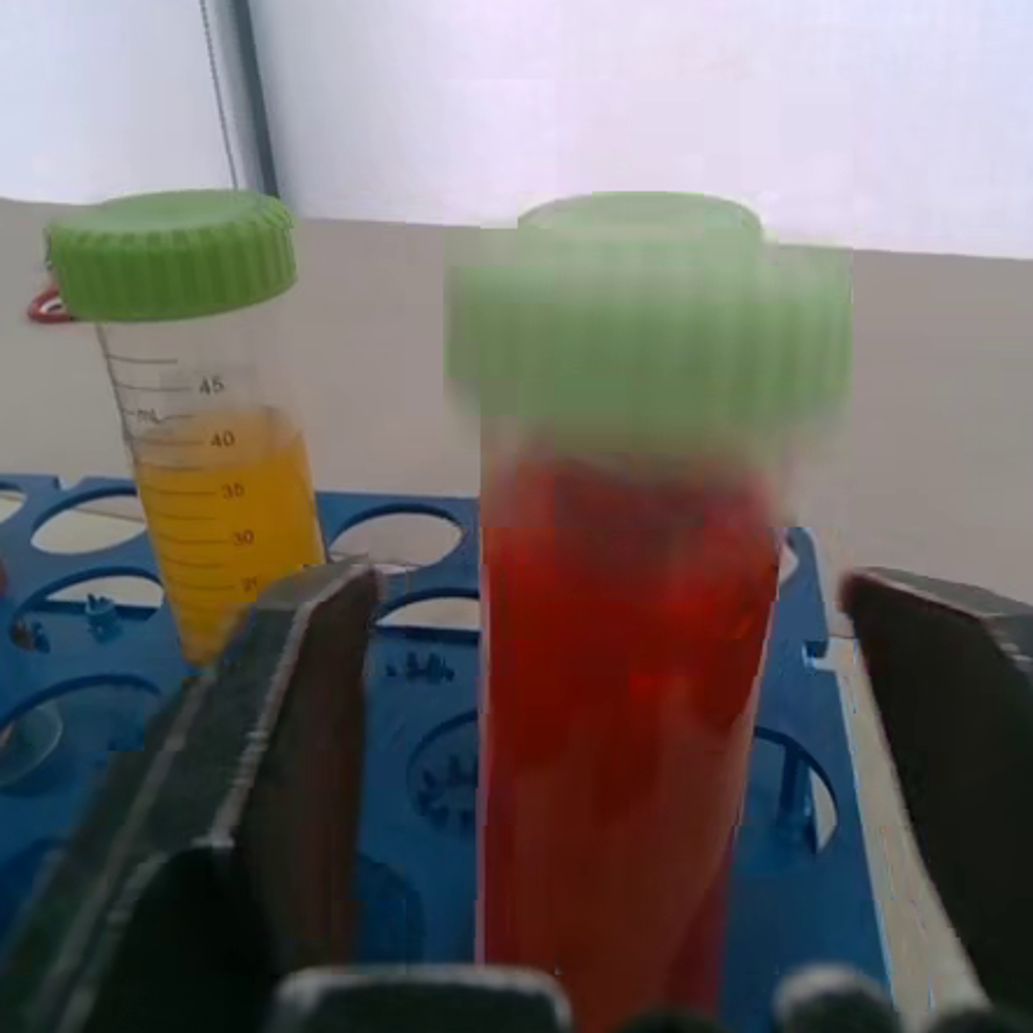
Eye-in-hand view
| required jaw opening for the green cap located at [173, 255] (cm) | 3.2 |
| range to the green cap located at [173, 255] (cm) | 12.1 |
